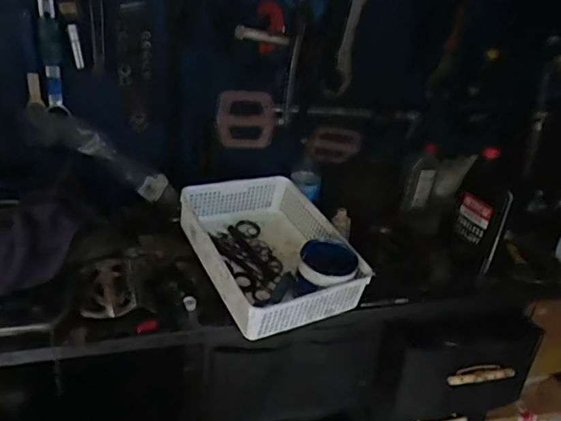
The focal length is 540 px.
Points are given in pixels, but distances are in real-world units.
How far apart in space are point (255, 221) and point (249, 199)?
5.0 centimetres

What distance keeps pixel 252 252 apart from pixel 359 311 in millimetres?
232

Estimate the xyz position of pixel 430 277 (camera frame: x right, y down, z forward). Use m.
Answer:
(0.308, 0.138, 1.106)

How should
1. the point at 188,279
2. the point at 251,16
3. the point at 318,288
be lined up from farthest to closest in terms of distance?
1. the point at 251,16
2. the point at 188,279
3. the point at 318,288

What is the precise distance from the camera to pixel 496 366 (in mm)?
1031

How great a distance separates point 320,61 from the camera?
3.869ft

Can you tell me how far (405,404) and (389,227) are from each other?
1.230 ft

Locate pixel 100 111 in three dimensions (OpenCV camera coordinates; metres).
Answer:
(-0.361, -0.199, 1.077)

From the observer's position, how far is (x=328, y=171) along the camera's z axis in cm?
110.6

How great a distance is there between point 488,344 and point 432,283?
15.6 centimetres

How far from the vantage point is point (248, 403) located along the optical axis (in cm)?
101.9

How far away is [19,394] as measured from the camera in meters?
0.912

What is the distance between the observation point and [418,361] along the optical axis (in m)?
1.043

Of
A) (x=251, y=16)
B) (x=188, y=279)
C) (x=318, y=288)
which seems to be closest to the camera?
(x=318, y=288)

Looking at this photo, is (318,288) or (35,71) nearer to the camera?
(318,288)

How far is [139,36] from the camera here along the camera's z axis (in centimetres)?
103.3

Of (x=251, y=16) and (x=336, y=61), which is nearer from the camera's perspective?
(x=251, y=16)

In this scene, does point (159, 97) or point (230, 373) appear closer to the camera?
point (230, 373)

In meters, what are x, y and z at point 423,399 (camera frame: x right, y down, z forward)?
(0.295, 0.388, 1.106)

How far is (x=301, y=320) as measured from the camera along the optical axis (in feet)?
2.955

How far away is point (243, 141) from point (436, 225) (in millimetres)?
549

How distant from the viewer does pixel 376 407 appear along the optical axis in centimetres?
111.1

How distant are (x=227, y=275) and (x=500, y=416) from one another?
34.03 inches
